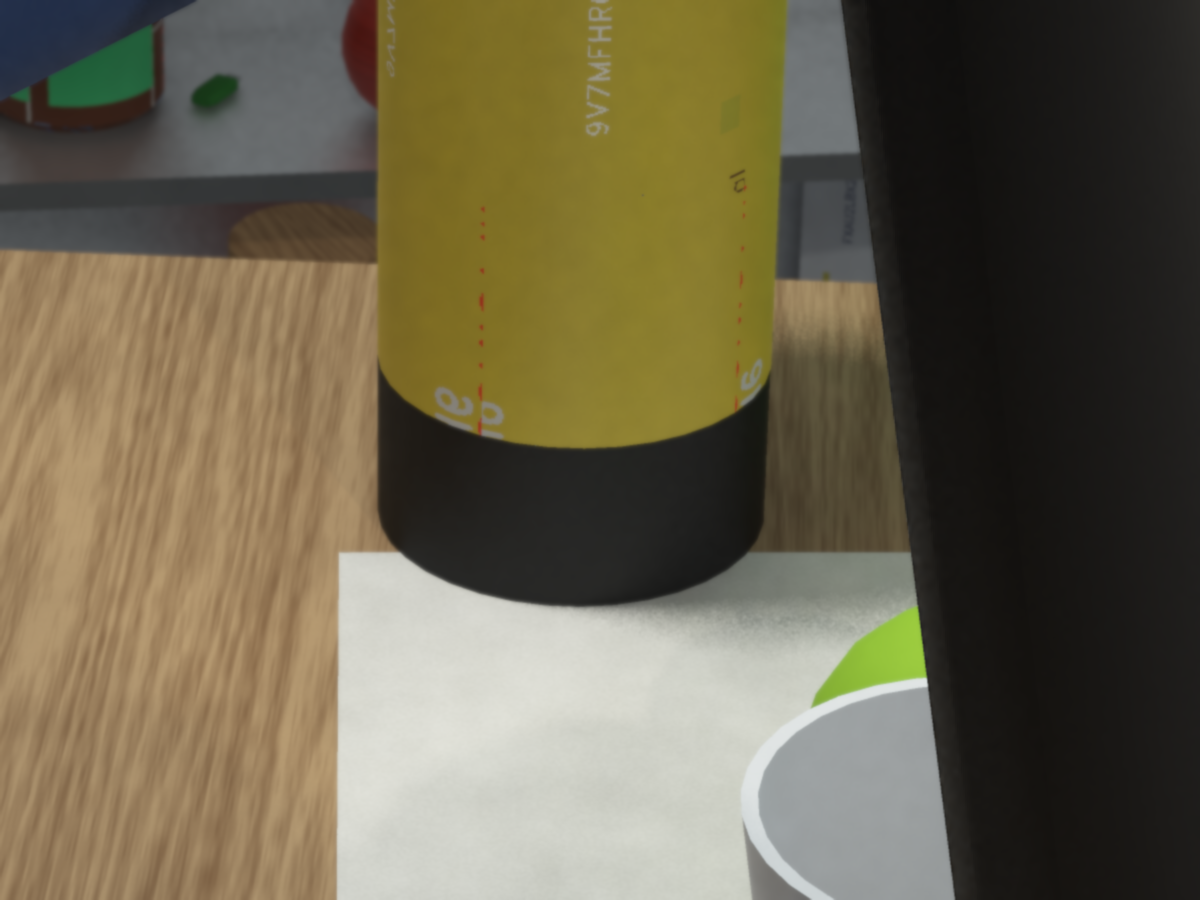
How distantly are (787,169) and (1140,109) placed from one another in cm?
190.2

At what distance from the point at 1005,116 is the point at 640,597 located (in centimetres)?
53.0

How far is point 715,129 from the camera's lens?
42.80 inches

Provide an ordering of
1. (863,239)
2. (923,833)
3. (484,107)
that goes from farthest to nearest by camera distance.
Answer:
(863,239) > (484,107) > (923,833)

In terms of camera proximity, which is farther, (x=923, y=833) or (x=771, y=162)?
(x=771, y=162)

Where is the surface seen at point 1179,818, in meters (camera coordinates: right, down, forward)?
(0.072, 0.046, 0.639)

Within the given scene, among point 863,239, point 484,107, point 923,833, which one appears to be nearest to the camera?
point 923,833

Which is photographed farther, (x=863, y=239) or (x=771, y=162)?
(x=863, y=239)

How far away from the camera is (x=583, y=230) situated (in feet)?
3.57

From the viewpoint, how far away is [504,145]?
1081 millimetres

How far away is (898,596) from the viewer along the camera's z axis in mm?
1139

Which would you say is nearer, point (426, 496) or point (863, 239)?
point (426, 496)

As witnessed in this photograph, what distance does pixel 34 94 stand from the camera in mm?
2488

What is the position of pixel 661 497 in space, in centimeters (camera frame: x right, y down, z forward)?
(1.3, 1.0, 112.4)

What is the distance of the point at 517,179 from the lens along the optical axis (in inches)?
42.65

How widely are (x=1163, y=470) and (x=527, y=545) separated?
51.2cm

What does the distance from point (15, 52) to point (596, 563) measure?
0.45 metres

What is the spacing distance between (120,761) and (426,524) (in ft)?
0.33

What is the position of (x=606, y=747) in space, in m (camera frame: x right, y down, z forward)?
(0.001, 0.063, 1.082)

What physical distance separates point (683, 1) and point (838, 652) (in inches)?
5.91

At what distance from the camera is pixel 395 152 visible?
43.54 inches

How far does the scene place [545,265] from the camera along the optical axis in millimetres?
1092

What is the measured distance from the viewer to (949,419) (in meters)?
0.64
